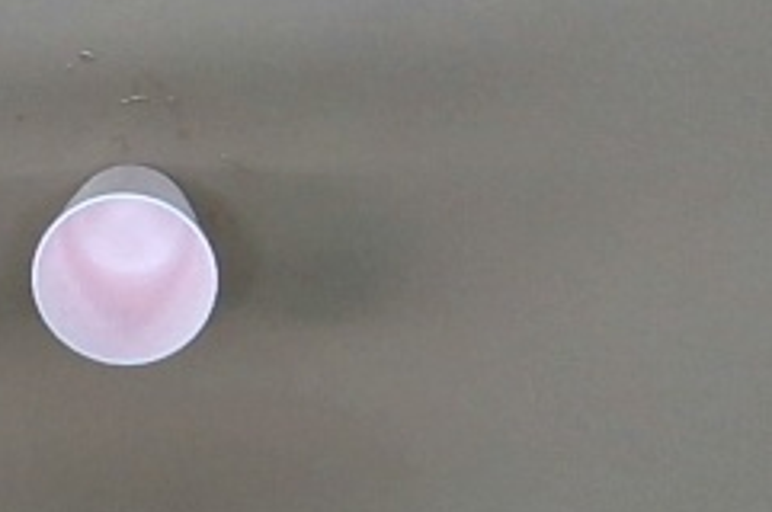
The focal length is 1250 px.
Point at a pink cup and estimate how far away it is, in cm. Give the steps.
Pixel: (120, 267)
Endpoints: (39, 311), (200, 231)
Size in pixels = sqrt((200 - 39)^2 + (311 - 231)^2) = 180 px
Real size: about 7.8 cm
Distance = focal length * real size / size in pixels = 1250 * 7.8 / 180 = 54.2 cm
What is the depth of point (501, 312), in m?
0.61
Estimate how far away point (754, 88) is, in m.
0.58
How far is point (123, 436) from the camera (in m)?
0.62
